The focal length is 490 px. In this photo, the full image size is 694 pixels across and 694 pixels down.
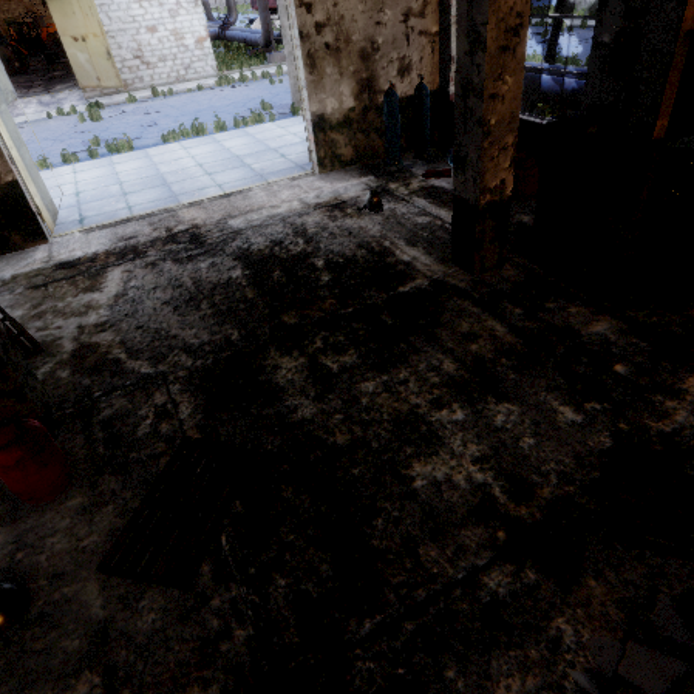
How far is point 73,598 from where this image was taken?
375 centimetres

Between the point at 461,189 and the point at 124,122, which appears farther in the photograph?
the point at 124,122

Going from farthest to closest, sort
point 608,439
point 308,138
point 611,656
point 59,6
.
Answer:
1. point 59,6
2. point 308,138
3. point 608,439
4. point 611,656

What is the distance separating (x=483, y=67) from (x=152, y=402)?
5.13m

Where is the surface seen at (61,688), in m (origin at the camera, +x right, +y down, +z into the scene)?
(-1.87, 2.25, 3.25)

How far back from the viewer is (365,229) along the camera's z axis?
337 inches

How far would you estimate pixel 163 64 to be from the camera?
24.8 m

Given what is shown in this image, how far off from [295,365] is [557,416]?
2.85 metres

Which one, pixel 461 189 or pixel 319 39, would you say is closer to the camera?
pixel 461 189

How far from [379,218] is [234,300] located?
10.7 ft

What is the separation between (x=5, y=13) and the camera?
61.6 metres

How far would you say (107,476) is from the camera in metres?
4.70

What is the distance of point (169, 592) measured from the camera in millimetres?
3697

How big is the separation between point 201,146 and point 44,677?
46.3 feet

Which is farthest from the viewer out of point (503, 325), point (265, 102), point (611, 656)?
point (265, 102)

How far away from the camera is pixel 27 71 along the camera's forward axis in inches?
1251

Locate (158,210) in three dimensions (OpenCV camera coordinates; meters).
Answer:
(-3.85, -2.78, 10.36)

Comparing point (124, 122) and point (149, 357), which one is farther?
point (124, 122)

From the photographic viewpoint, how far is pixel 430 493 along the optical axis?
162 inches

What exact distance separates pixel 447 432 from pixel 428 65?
9.51 metres

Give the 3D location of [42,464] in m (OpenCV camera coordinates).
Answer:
(-2.62, 1.02, 4.33)

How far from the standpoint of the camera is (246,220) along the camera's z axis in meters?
9.48

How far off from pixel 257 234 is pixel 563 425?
6274 millimetres
